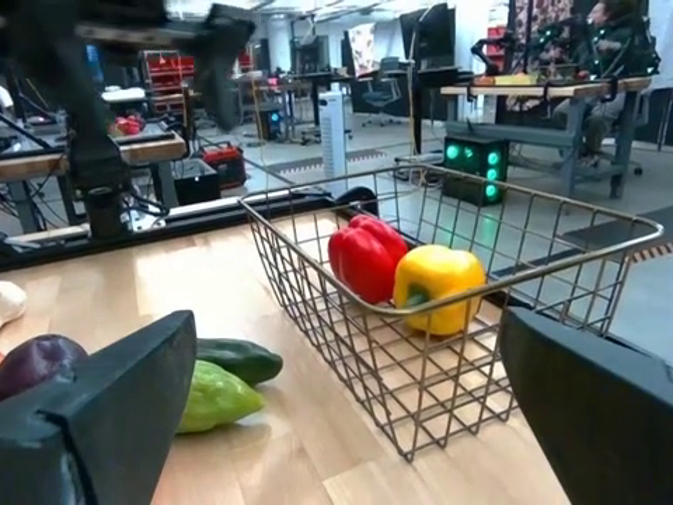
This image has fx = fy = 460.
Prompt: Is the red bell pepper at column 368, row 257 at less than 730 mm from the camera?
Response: yes

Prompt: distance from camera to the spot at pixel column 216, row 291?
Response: 530 mm

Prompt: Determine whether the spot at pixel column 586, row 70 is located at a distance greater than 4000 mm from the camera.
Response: no

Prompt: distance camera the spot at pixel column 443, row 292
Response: 398 mm

